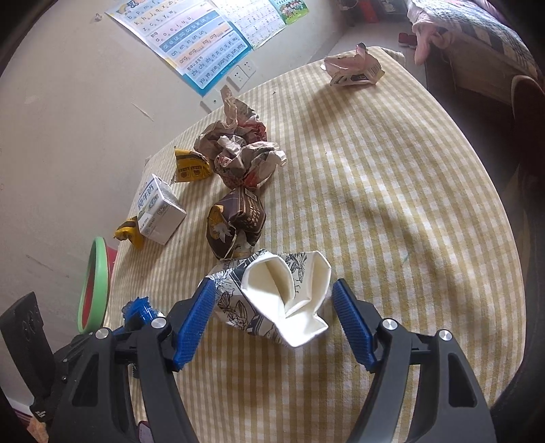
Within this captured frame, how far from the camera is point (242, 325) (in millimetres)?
112

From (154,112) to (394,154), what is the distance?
720mm

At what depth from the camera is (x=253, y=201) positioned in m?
0.15

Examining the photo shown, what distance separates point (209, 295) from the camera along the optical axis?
0.343ft

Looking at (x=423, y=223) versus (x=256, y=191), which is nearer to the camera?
(x=423, y=223)

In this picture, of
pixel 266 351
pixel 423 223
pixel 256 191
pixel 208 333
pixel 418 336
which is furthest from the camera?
pixel 256 191

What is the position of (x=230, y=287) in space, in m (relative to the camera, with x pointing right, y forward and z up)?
(-0.025, 0.117, -0.033)

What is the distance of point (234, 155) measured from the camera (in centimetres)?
15.6

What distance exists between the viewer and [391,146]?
0.14 meters

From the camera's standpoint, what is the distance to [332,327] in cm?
11.2

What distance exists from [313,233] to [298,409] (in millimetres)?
123

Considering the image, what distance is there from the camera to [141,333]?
63 millimetres

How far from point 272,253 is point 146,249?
219 mm

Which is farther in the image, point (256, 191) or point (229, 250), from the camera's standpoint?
point (256, 191)

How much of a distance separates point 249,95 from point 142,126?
1.528 feet

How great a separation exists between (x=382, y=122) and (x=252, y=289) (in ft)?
0.56

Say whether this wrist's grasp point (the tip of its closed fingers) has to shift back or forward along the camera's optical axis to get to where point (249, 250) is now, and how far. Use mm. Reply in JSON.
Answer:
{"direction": "forward", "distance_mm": 26}

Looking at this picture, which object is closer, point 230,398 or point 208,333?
point 230,398

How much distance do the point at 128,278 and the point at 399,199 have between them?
359mm

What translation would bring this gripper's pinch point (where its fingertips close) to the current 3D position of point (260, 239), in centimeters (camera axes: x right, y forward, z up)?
(-1.1, 3.7, 2.9)

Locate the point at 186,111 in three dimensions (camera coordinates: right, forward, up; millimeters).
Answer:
(-312, 626, 431)

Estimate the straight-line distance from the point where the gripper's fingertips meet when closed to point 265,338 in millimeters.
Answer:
39

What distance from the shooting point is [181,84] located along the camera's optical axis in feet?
1.86

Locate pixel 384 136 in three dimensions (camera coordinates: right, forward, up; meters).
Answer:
(0.092, 0.142, 0.077)

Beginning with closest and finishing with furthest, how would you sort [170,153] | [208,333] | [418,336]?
[418,336], [208,333], [170,153]

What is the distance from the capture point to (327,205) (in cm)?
14.7

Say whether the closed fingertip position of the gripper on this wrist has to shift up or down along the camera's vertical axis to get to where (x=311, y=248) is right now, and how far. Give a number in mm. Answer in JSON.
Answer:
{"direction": "up", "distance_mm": 24}
